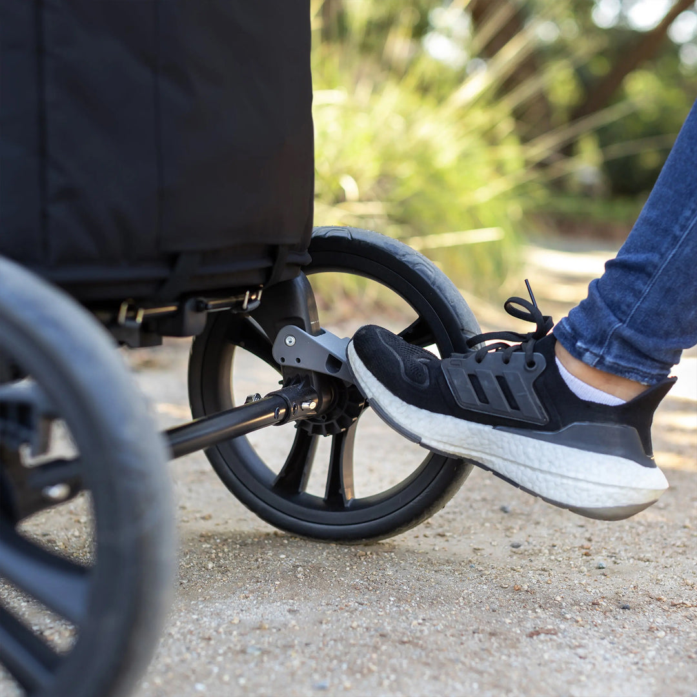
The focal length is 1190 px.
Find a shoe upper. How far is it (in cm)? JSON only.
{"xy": [512, 390], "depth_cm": 96.5}
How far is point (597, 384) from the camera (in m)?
0.938
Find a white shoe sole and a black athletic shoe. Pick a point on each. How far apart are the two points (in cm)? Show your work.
White shoe sole: at (515, 454), depth ≈ 95.9 cm
Black athletic shoe: at (515, 417), depth ≈ 96.3 cm
Gap in the image plane ≈ 2.9 cm
Depth gap = 96.3 - 95.9 = 0.4 cm
Straight-line distance = √(gap in the image plane² + depth gap²) = √(2.9² + 0.4²) = 2.9 cm
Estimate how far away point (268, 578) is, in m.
1.042
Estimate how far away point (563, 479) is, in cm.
93.2
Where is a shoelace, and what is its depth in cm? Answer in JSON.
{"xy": [515, 336], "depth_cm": 101.0}
